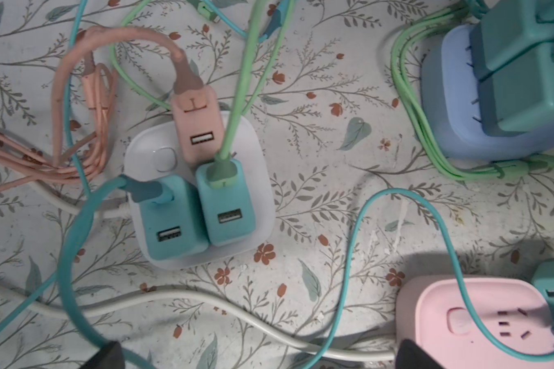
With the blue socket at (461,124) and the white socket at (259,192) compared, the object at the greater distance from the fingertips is the blue socket.
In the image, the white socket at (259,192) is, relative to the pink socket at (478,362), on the left.
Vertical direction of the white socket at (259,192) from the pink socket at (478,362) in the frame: up
